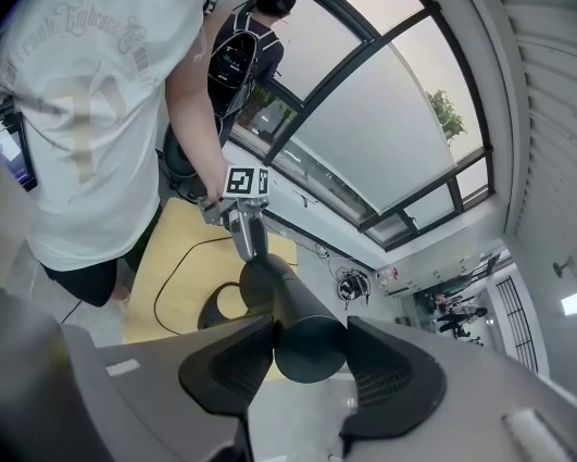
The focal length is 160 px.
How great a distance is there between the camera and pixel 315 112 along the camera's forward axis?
1.354 metres

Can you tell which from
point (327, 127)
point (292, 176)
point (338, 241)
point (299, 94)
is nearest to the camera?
point (299, 94)

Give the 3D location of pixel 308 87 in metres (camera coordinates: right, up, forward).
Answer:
(0.137, 1.259, 1.169)

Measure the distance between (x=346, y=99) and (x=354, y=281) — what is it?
7.218 ft

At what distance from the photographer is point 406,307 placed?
296.9 cm

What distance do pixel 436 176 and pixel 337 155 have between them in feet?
4.491

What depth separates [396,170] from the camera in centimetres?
165.8

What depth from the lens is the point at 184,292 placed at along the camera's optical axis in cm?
46.2

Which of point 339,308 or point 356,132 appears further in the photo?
point 339,308

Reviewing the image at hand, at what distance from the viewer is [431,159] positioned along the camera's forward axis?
1435mm

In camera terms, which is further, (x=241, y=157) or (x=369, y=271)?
(x=369, y=271)

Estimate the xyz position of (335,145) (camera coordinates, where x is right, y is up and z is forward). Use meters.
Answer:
(0.479, 0.921, 1.587)

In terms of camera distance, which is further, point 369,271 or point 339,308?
point 369,271

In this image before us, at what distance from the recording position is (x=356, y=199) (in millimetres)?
2099

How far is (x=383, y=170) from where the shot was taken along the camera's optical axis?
66.93 inches

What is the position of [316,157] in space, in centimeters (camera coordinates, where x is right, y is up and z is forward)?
(30.2, 82.7, 172.0)

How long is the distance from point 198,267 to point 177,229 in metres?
0.157

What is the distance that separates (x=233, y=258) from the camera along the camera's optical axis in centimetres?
61.8

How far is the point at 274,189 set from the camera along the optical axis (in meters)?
1.721

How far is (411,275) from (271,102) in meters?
3.092

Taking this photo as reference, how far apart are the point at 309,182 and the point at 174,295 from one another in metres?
1.864

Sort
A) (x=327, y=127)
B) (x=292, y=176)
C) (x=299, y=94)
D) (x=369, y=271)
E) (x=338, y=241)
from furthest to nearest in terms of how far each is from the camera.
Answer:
(x=369, y=271) > (x=338, y=241) > (x=292, y=176) > (x=327, y=127) > (x=299, y=94)

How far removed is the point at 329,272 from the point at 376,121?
1906mm
